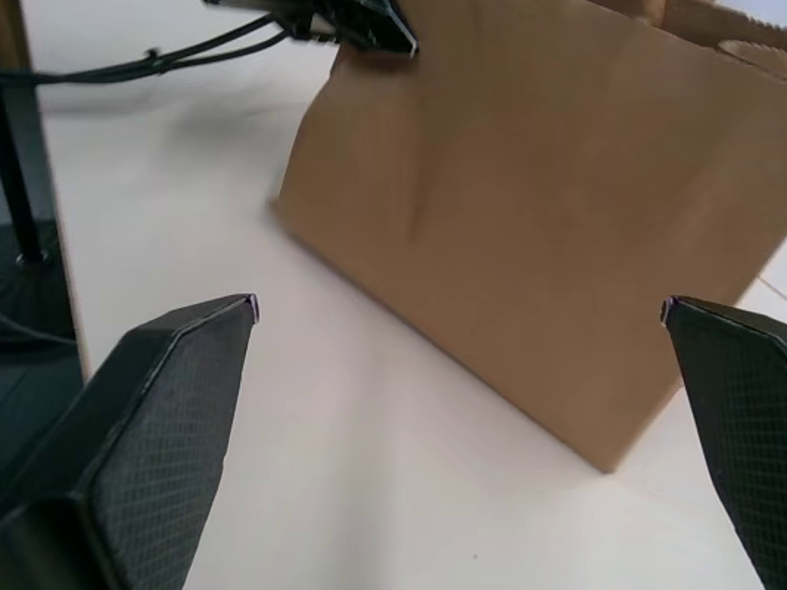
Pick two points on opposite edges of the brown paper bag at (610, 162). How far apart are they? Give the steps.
Real size ≈ 16.9 cm
Opposite edges: (404, 10), (758, 270)
Size in the image = sqrt((758 - 404)^2 + (270 - 10)^2) = 439 px
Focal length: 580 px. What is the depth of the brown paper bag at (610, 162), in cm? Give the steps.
Depth = focal length * real size / size in the image = 580 * 16.9 / 439 = 22.3 cm
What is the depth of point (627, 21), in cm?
19.2
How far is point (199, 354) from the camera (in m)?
0.075
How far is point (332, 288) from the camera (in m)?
0.286
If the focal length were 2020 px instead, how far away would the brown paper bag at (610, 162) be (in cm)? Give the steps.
Depth = focal length * real size / size in the image = 2020 * 16.9 / 439 = 77.8 cm
